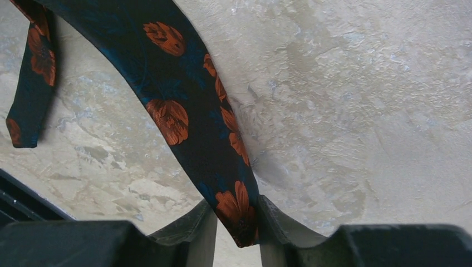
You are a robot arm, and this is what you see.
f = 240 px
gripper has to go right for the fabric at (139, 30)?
no

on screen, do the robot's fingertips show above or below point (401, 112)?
below

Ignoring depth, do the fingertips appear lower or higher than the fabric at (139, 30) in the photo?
lower

